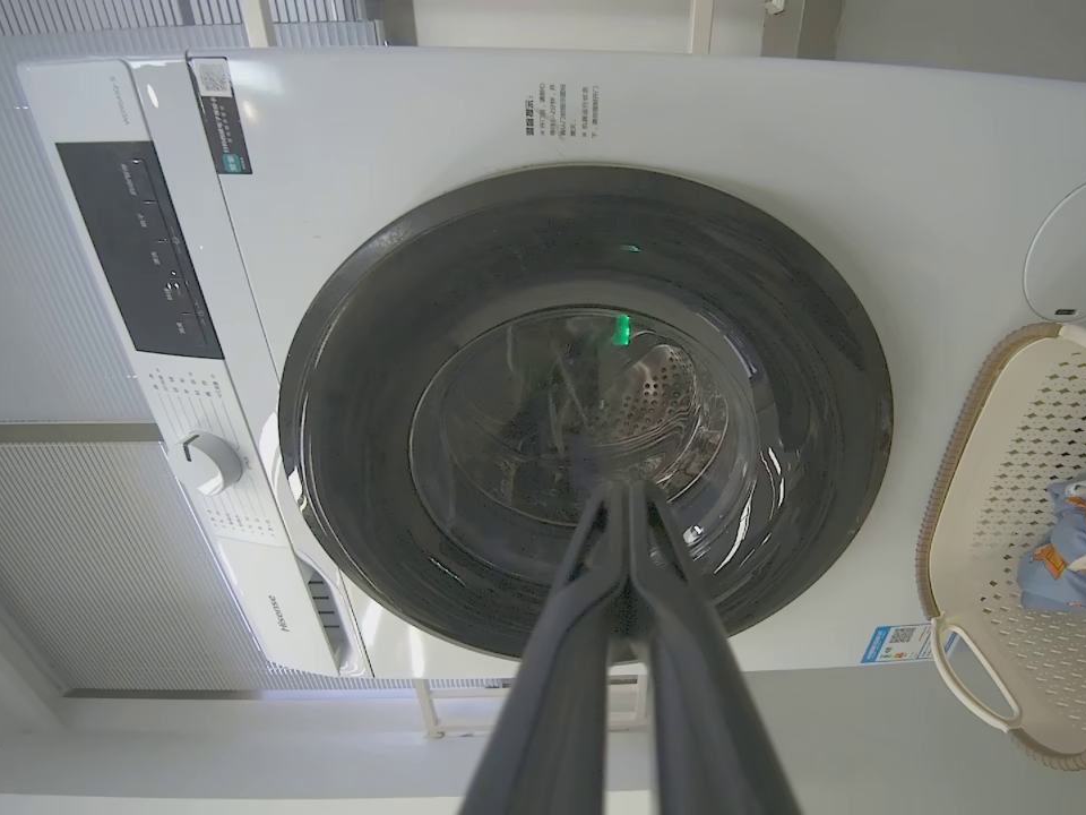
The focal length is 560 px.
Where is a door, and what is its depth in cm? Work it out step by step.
Pixel: (338, 372)
Edge pixels: (283, 442), (887, 370)
Size in pixels = sqrt((887 - 283)^2 + (442 - 370)^2) = 608 px
Actual size ≈ 42.6 cm
Depth = focal length * actual size / size in pixels = 560 * 42.6 / 608 = 39.2 cm
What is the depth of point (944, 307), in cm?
40.8
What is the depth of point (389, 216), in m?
0.361
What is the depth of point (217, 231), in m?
0.360
